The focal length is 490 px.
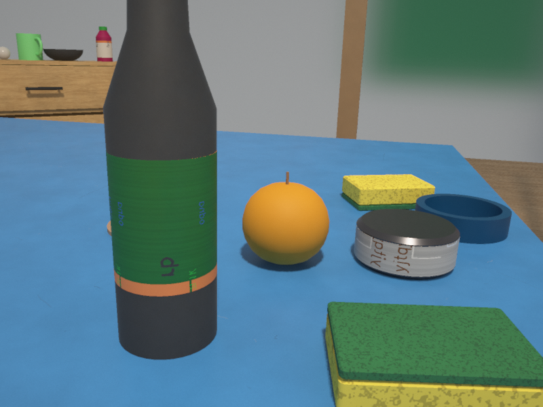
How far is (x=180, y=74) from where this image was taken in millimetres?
242

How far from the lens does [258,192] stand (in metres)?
0.397

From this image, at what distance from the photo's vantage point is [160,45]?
239mm

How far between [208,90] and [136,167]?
0.182 ft

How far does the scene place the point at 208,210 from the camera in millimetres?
269

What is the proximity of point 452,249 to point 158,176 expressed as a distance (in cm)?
25.0

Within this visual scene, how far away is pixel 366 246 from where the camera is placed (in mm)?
398

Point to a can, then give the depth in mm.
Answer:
[406, 243], 376 mm

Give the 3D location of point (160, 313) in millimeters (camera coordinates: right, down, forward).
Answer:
(-61, 60, 268)

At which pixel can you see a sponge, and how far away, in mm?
(384,191), 556 mm

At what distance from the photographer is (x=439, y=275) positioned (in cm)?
38.7

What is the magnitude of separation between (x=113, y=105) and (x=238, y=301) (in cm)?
16.5

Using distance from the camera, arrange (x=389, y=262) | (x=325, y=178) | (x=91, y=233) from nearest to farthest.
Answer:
1. (x=389, y=262)
2. (x=91, y=233)
3. (x=325, y=178)

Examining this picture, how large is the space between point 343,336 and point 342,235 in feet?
0.737

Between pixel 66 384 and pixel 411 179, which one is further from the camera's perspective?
pixel 411 179

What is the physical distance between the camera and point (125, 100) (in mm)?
239

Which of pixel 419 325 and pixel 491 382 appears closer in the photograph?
pixel 491 382

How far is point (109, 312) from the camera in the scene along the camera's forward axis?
325mm

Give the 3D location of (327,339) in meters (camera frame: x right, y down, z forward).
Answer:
(0.033, 0.080, 0.289)
